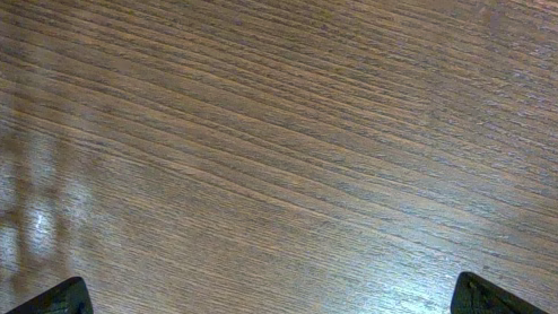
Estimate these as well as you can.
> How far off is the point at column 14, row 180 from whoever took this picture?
~17.1 cm
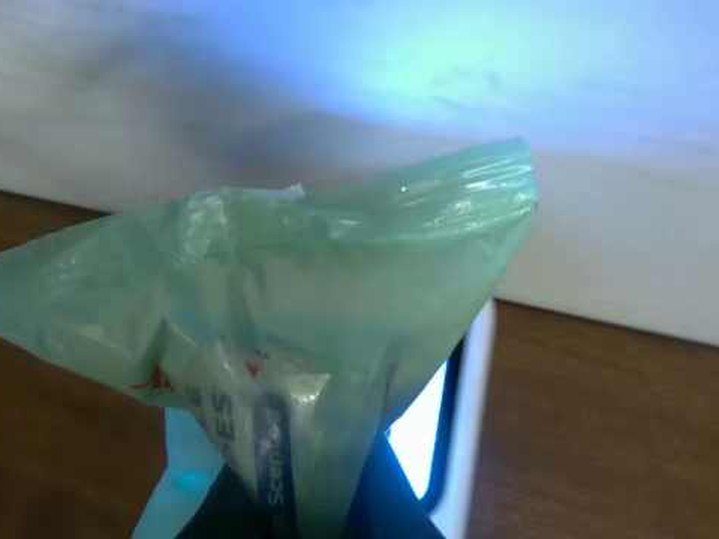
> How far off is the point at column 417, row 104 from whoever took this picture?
~15.7 cm
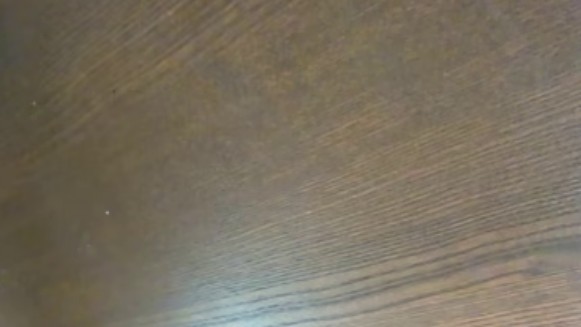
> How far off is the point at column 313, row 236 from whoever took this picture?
~29.4 cm
